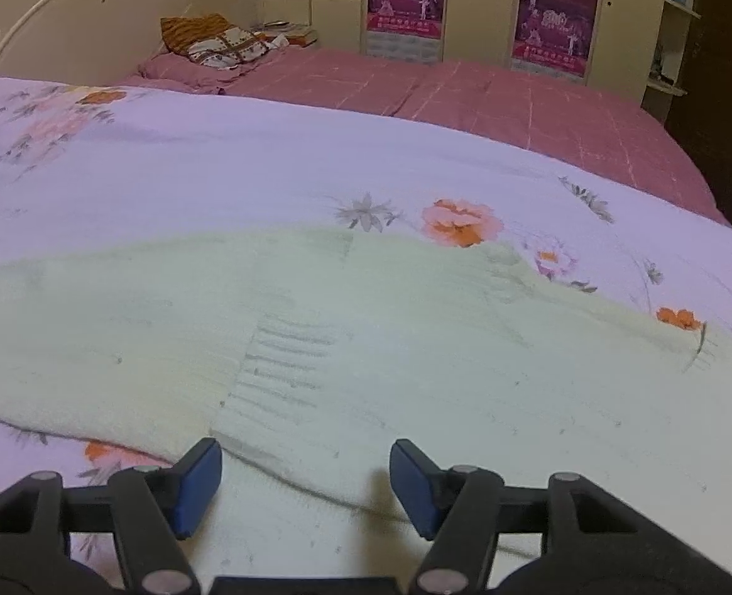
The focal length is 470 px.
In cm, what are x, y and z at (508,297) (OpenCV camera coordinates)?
(8.0, -0.1, 25.5)

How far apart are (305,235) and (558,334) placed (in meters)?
0.159

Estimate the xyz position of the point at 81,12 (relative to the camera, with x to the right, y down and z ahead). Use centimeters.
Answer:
(-83.8, -92.5, 106.0)

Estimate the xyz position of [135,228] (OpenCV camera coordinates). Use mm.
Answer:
(-153, -49, 286)

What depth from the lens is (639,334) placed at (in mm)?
246

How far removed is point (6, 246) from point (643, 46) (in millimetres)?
2606

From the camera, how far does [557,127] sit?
1213 mm

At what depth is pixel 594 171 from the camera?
1012 mm

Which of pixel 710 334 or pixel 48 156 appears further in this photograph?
pixel 48 156

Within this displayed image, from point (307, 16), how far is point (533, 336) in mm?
2512

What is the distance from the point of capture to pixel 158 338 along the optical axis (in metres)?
0.221

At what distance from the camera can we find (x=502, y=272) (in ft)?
0.879

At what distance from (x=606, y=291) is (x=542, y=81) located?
1702mm

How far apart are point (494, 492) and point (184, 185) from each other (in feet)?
1.034

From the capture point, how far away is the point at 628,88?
6.520 ft

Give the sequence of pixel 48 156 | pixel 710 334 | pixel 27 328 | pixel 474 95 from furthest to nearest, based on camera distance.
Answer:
pixel 474 95, pixel 48 156, pixel 710 334, pixel 27 328

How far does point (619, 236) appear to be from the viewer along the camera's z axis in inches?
12.75

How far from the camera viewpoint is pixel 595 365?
0.224 metres

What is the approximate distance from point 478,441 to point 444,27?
2.396 meters

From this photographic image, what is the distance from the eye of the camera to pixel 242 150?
37.0cm

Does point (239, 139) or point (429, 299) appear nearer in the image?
point (429, 299)

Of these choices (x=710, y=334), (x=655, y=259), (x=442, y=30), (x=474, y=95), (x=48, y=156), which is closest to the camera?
(x=710, y=334)

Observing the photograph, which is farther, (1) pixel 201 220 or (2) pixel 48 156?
(2) pixel 48 156
